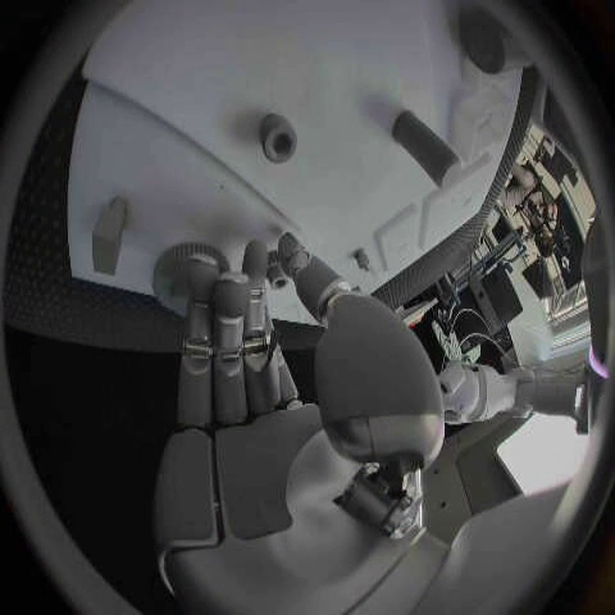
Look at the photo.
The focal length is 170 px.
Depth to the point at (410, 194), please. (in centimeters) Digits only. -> 12.8
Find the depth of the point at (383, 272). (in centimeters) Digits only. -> 26.1
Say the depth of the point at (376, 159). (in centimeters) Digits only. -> 8.4
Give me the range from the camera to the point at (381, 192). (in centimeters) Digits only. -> 11.8
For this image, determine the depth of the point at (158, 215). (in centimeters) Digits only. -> 7.0
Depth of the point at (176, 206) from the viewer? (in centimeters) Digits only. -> 7.2
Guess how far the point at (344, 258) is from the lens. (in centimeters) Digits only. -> 18.4
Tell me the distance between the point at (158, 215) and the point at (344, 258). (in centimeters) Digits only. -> 17.0
